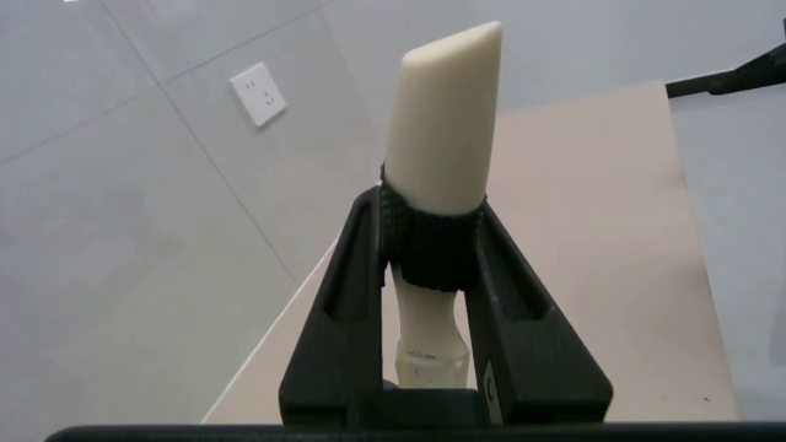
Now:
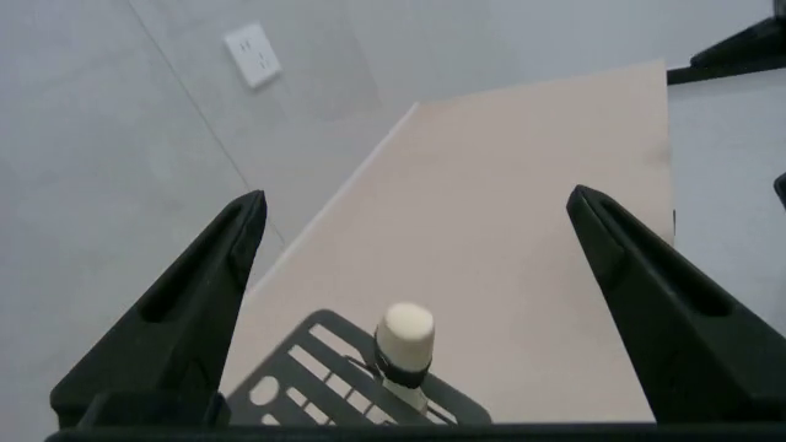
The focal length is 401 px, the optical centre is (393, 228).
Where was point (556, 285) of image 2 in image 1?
[590, 320]
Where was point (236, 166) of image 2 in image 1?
[244, 206]
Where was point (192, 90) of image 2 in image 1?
[198, 132]
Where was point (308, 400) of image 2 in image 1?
out of view
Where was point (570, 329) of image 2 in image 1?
[612, 369]
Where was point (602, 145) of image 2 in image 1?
[613, 170]
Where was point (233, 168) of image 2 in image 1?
[241, 209]
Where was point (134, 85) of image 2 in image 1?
[140, 130]
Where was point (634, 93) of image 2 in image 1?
[637, 117]
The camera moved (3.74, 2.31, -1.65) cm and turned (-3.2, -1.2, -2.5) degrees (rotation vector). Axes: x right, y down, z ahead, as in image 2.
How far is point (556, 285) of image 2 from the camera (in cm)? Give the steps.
Same point in image 1: (590, 320)
Lens distortion: small
Without the rotation = (590, 320) rotated by (3.2, 1.2, 2.5) degrees = (594, 306)
Disparity in x = 594 - 556 = 38 px
Pixels from centre = 594 - 393 = 201 px
Depth = (focal length · move right - pixels from centre · move ahead) / disparity = (401 · 3.74 - 201 · (-1.65)) / 38 = (1499.74 - (-331.65)) / 38 = 1831.39 / 38 = 48.2 cm
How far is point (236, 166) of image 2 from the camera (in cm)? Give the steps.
Same point in image 1: (244, 206)
Lens distortion: small
Without the rotation = (244, 206) rotated by (3.2, 1.2, 2.5) degrees = (254, 177)
Disparity in x = 254 - 236 = 18 px
Pixels from centre = 254 - 393 = -139 px
Depth = (focal length · move right - pixels from centre · move ahead) / disparity = (401 · 3.74 - (-139) · (-1.65)) / 18 = (1499.74 - 229.35) / 18 = 1270.39 / 18 = 70.6 cm
